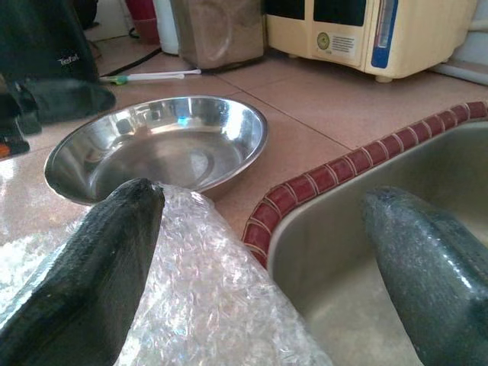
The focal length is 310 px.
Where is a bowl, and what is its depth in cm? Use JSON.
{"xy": [159, 140], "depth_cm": 29.8}
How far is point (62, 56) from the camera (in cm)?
36.2
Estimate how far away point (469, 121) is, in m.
0.288
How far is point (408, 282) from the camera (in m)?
0.075
